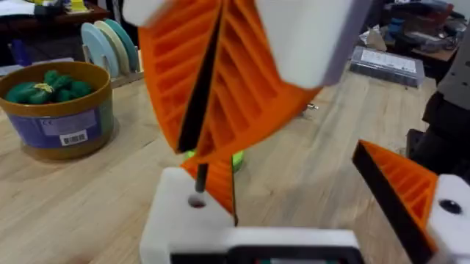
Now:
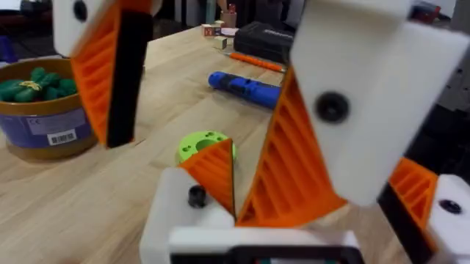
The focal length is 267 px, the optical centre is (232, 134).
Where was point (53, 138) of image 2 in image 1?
[66, 139]
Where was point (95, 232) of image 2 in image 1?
[105, 230]
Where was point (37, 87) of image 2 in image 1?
[50, 89]
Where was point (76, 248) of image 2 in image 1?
[87, 246]
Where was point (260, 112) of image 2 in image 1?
hidden
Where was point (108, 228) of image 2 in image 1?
[117, 227]
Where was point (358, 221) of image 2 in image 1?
[367, 223]
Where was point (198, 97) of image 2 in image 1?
hidden
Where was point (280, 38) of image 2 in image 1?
hidden
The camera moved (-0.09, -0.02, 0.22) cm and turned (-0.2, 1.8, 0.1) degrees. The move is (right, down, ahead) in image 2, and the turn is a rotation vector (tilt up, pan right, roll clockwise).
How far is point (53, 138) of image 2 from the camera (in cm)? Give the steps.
Match in image 1: (66, 139)
Lens distortion: small
Corrected for the turn = (66, 139) rotated by (0.2, -1.8, -0.1) degrees = (54, 138)
Disparity in x = 54 - 53 = 1 px, too small to triangulate
Depth by eye ≈ 34.8 cm
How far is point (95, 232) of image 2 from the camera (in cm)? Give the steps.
Match in image 1: (105, 230)
Lens distortion: small
Corrected for the turn = (105, 230) rotated by (0.2, -1.8, -0.1) degrees = (95, 231)
Disparity in y = 231 - 232 = -1 px, too small to triangulate
Depth by eye ≈ 29.8 cm
